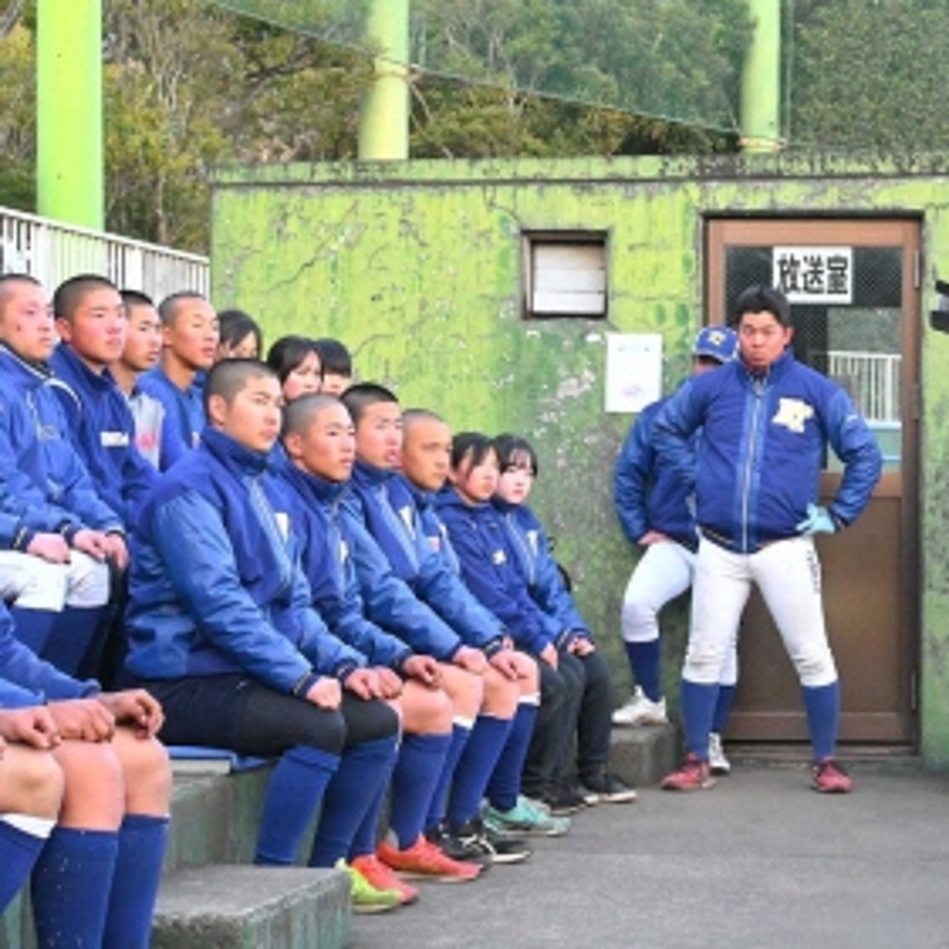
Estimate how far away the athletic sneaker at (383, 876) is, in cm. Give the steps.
Edges: (356, 855), (412, 903)
Actual size across the view ~ 20.8 cm
Size in the image = sqrt((412 - 356)**2 + (903 - 855)**2) = 74 px
Focal length ~ 2420 px
Distance = focal length * actual size / size in the image = 2420 * 20.8 / 74 = 680.2 cm
